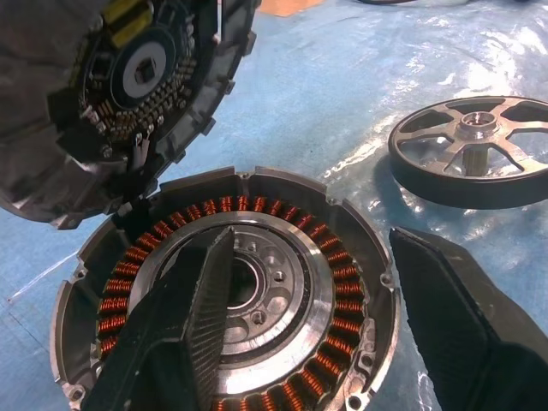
In terms of distance to the camera, which is greater: the lid @ <128, 94> or the spot at <212, 148>?
spot at <212, 148>
What's the camera depth reading for the spot at <183, 81>? Use cm.
10.6
depth of the spot at <152, 217>
Use cm.
12.0
How far is the spot at <135, 276> from where the picture was taken? Use cm.
10.9
In the actual world, the spot at <183, 81> is how far from the lid @ <128, 94>? Use cm.
2.1
